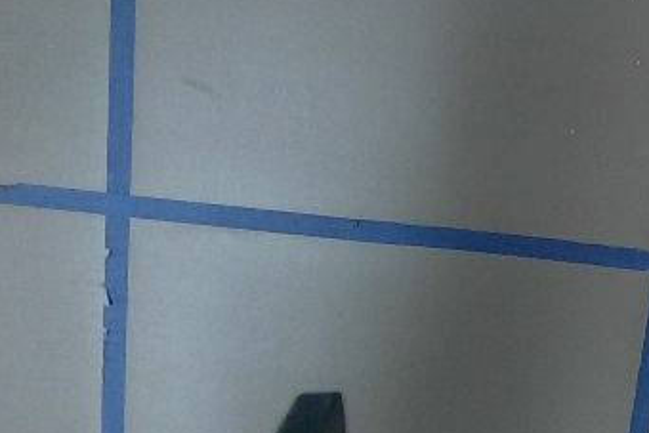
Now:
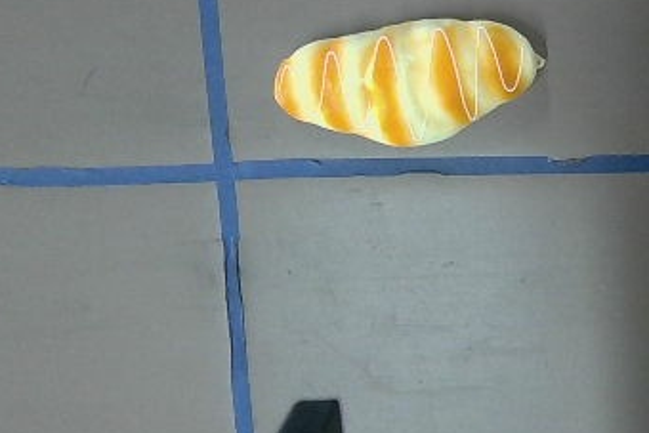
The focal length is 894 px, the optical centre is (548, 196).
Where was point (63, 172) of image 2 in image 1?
out of view
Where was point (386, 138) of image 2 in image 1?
out of view
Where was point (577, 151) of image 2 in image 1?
[0, 177]
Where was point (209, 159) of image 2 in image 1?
out of view
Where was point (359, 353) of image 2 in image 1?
out of view
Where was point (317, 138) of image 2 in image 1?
out of view
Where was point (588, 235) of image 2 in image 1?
[15, 282]
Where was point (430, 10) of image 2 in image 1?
out of view
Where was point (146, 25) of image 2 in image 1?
out of view
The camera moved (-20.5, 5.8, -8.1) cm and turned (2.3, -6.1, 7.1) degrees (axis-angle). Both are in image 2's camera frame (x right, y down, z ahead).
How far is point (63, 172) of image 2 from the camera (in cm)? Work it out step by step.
Same point in image 1: out of view, so can't triangulate
Estimated depth ≈ 48.9 cm
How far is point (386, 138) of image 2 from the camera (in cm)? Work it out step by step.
Same point in image 1: out of view, so can't triangulate
Estimated depth ≈ 45.4 cm
